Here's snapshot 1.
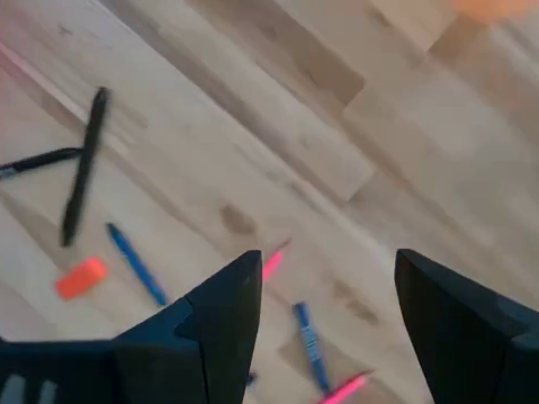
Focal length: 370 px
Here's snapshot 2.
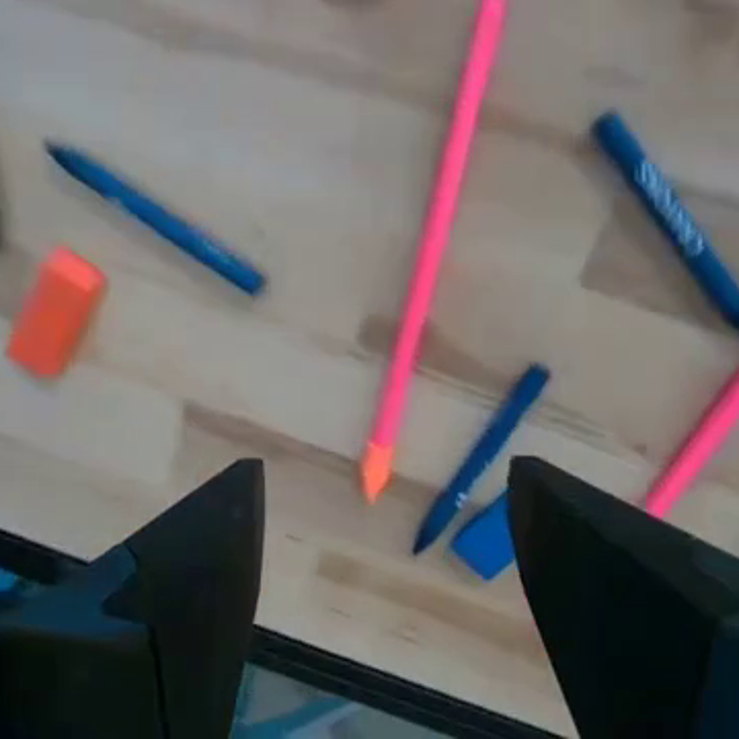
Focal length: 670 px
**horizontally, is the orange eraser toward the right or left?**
left

